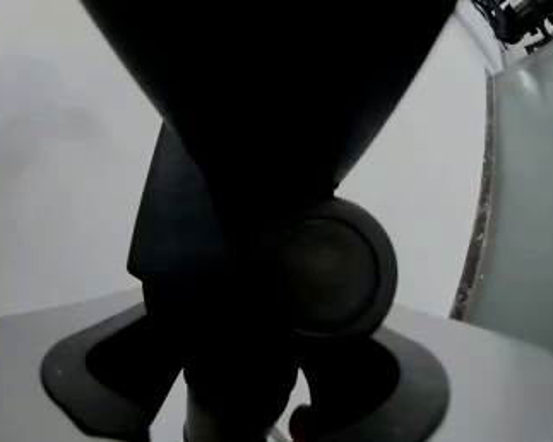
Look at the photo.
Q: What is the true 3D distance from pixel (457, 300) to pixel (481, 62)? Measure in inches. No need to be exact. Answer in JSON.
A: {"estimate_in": 45}
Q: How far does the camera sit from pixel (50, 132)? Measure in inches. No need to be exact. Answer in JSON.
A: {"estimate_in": 12}
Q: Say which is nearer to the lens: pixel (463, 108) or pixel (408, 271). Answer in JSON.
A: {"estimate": "pixel (408, 271)"}
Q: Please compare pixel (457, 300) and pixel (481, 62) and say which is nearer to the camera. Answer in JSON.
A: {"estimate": "pixel (457, 300)"}
